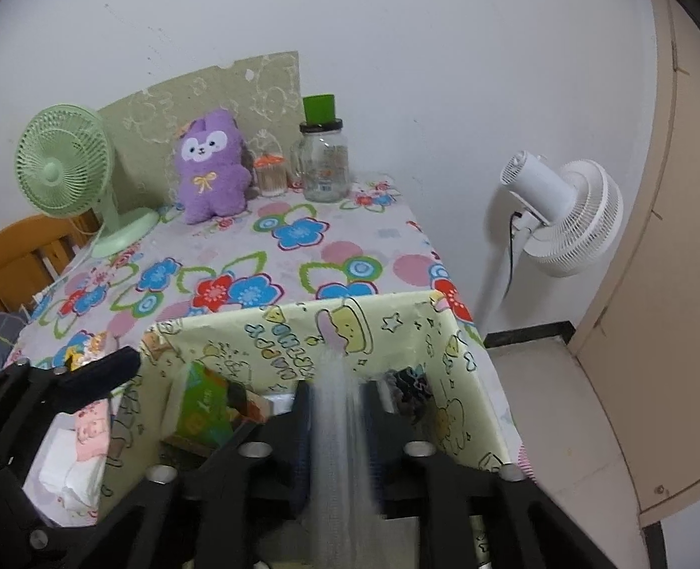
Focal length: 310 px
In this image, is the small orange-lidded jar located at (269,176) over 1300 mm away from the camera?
No
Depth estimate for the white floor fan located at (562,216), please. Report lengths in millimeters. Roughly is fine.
520
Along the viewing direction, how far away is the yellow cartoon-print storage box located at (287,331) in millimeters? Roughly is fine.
187
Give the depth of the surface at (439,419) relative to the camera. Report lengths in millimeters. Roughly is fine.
166
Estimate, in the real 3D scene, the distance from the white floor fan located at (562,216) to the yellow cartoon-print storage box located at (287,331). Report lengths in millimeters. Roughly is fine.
611
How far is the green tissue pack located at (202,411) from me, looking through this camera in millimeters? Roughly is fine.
159
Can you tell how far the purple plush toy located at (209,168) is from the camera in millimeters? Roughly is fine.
475
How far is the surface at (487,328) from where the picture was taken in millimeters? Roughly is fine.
1050
